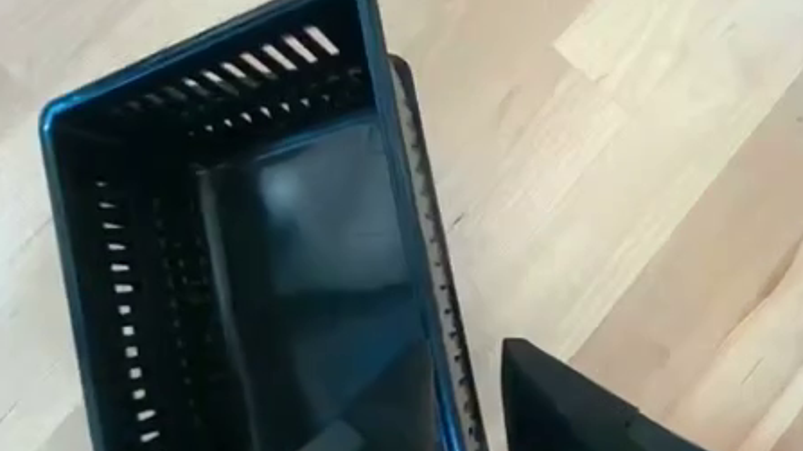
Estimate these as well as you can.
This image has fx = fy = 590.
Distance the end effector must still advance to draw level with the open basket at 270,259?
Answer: approximately 11.3 cm
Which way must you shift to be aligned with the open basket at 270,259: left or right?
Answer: left
